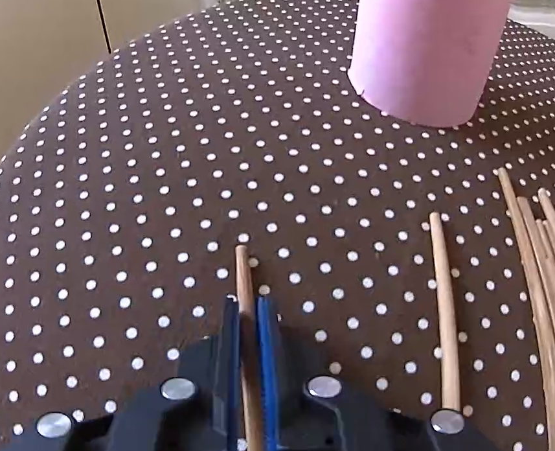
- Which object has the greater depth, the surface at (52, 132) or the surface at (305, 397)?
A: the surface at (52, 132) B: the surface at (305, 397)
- A: the surface at (52, 132)
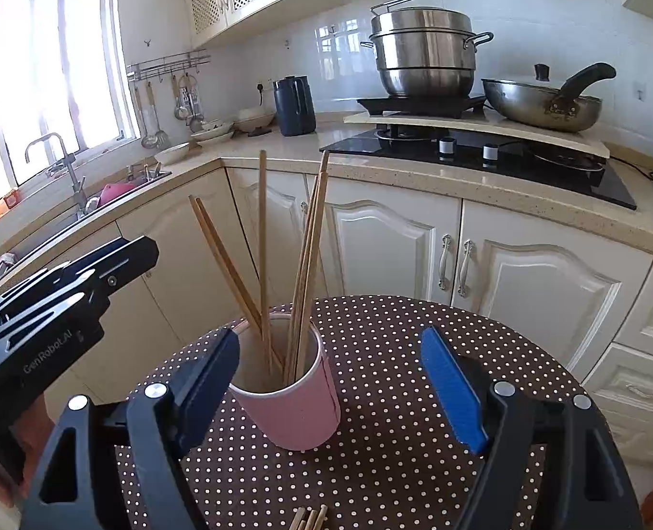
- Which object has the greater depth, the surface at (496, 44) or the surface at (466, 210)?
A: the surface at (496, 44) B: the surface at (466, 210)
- A: the surface at (496, 44)
